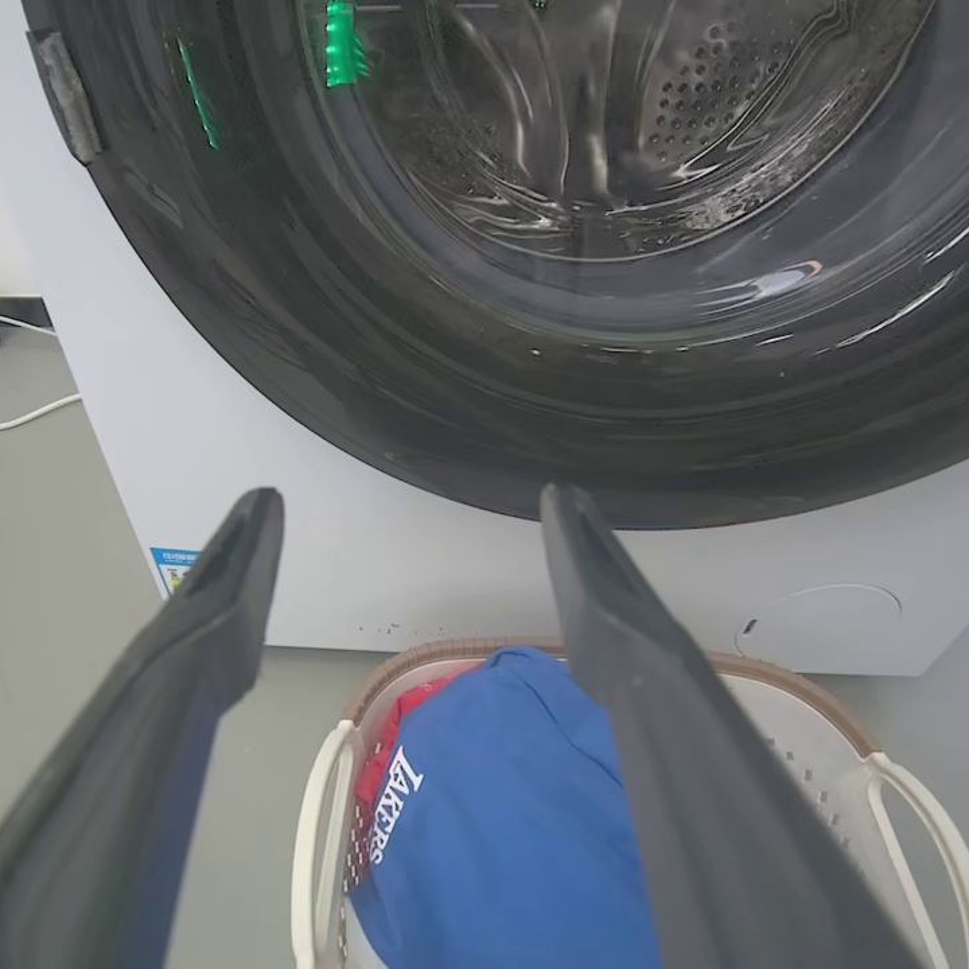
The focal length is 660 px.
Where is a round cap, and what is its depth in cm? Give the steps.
Pixel: (827, 621)
Edge pixels: (743, 629), (899, 629)
Size in pixels = 899 - 743 = 156 px
Physical size ~ 11.7 cm
Distance from the camera = focal length * physical size / size in pixels = 660 * 11.7 / 156 = 49.5 cm
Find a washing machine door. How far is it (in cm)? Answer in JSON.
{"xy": [400, 392], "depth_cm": 33.2}
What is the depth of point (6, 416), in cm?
86.2
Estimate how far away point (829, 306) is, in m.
0.314
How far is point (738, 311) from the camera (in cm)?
33.7
